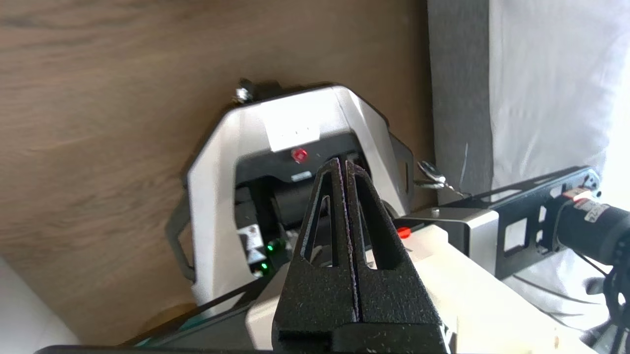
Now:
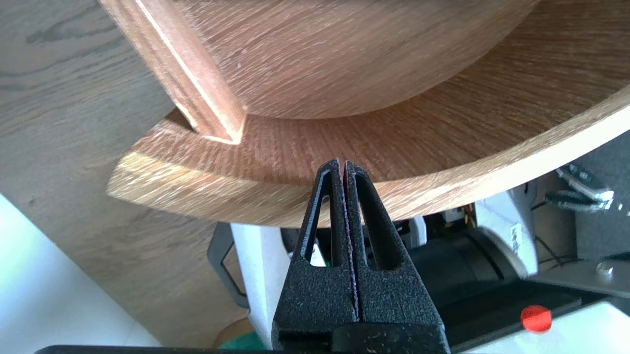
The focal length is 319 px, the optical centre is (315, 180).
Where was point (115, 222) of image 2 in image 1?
[52, 206]
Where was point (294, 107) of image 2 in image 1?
hidden
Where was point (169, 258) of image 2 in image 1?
[104, 245]
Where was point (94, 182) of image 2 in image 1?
[36, 164]
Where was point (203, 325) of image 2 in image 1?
[127, 317]
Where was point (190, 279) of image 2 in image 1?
[123, 268]
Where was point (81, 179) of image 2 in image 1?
[22, 160]
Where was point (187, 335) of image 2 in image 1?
[109, 328]
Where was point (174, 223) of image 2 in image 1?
[116, 211]
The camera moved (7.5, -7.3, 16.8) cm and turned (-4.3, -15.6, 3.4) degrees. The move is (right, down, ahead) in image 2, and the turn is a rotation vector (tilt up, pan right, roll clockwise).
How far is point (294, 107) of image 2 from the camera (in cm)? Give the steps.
Same point in image 1: hidden, so can't triangulate
Estimated depth ≈ 21.5 cm
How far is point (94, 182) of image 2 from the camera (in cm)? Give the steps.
Same point in image 1: (36, 164)
Lens distortion: small
Corrected for the turn = (36, 164) rotated by (4.3, 15.6, -3.4) degrees = (161, 156)
Parallax in x = 161 - 94 = 67 px
Pixels from centre = 161 - 315 = -154 px
Depth = (focal length * move right - pixels from centre * move ahead) / parallax = (319 * 7.5 - (-154) * 16.8) / 67 = (2392.5 - (-2587.2)) / 67 = 4979.7 / 67 = 74.3 cm
